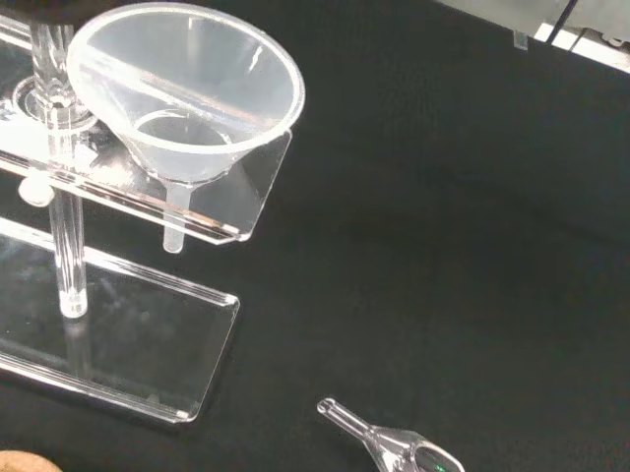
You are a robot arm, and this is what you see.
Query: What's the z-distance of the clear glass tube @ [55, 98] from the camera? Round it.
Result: 26 cm.
